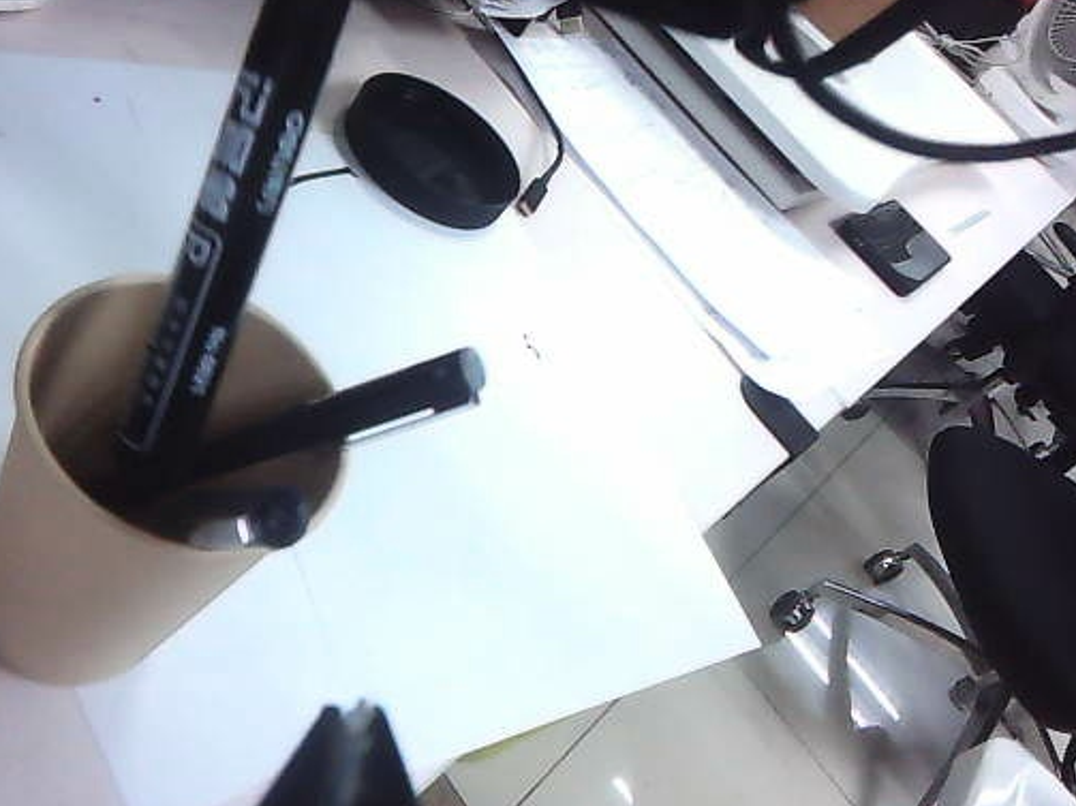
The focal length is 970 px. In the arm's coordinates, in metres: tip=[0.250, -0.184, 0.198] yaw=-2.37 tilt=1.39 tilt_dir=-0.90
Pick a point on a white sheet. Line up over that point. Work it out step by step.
White sheet: at (508, 574)
Where the gripper would land: below the picture
Offset right in the picture: about 0.131 m
Offset up in the picture: about 0.176 m
Picture right, in the arm's axes = (cos(yaw), sin(yaw)) = (cos(-2.37), sin(-2.37)) = (-0.717, -0.697)
Picture up, in the arm's axes = (-sin(yaw), cos(yaw)) = (0.697, -0.717)
Move = offset right * picture right + offset up * picture up = 0.131 * (-0.717, -0.697) + 0.176 * (0.697, -0.717) = (0.029, -0.217) m
Goal = tip + move = (0.250, -0.184) + (0.029, -0.217) = (0.279, -0.401) m
Length of the move = sqrt(0.029^2 + (-0.217)^2) = 0.219 m
Lined up before the move (within 0.02 m)? 0.219 >= 0.02, so no
